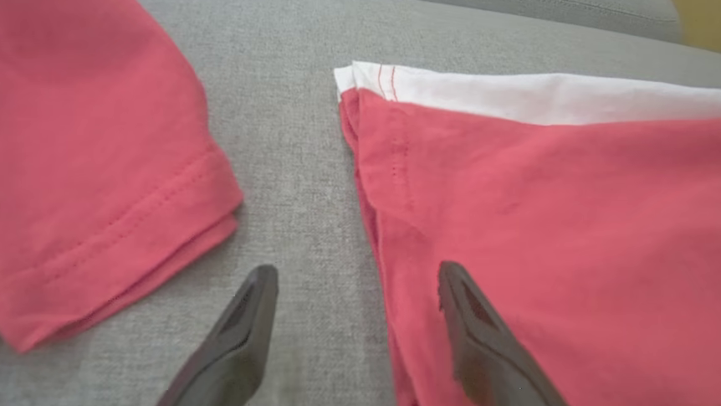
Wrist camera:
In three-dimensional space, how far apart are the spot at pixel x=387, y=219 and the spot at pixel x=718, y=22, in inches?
The distance is about 26.0 in.
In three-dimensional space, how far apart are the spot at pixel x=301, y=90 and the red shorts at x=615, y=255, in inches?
The distance is about 5.3 in.
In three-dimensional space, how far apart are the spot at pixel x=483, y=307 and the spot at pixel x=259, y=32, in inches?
The distance is about 7.3 in.
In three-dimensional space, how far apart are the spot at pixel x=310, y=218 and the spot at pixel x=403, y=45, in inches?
The distance is about 5.3 in.
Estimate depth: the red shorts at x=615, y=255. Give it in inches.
About 5.0 in.
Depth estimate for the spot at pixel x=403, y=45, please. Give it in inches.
About 8.9 in from the camera.
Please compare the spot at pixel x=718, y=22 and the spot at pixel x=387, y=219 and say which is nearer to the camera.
The spot at pixel x=387, y=219.
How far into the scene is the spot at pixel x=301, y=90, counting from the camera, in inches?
Close to 7.2 in.
